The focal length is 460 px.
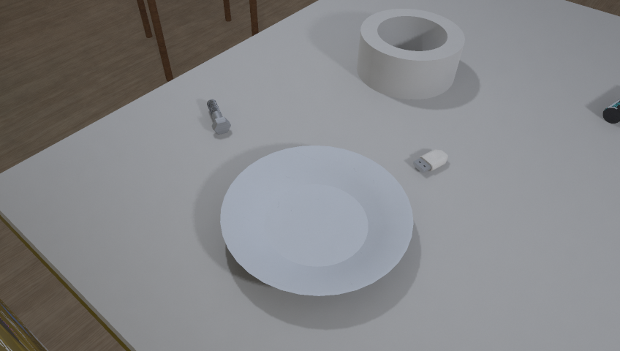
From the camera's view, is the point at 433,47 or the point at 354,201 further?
the point at 433,47

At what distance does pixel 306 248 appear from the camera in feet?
1.157

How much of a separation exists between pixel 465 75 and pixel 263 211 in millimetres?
303

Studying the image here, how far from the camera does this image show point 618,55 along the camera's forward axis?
56.5 centimetres

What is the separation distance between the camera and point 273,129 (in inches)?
17.94

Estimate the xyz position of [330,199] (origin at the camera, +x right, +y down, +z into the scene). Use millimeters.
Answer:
(17, 21, 387)

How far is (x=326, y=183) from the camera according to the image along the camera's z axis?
1.310ft

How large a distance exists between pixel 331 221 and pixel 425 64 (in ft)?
0.661

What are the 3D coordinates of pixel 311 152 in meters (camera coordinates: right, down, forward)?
(0.002, -0.020, 0.408)

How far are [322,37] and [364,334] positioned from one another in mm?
394

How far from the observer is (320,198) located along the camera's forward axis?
1.274ft

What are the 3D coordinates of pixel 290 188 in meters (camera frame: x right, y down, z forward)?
(-0.017, 0.011, 0.395)

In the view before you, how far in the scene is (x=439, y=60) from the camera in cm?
46.4

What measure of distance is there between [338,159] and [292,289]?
13.7cm

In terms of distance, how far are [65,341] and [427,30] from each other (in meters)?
1.084

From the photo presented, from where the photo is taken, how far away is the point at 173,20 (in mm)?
2211

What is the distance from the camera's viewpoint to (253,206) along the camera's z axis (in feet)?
1.225

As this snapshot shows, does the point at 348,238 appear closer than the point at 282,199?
Yes

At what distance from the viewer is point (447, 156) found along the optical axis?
424 millimetres

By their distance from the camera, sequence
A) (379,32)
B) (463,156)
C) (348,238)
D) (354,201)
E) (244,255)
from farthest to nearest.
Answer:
(379,32)
(463,156)
(354,201)
(348,238)
(244,255)

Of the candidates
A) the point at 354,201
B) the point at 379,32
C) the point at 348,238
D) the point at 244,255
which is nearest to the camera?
the point at 244,255

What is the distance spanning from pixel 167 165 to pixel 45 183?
0.340 ft

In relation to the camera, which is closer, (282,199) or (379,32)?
(282,199)
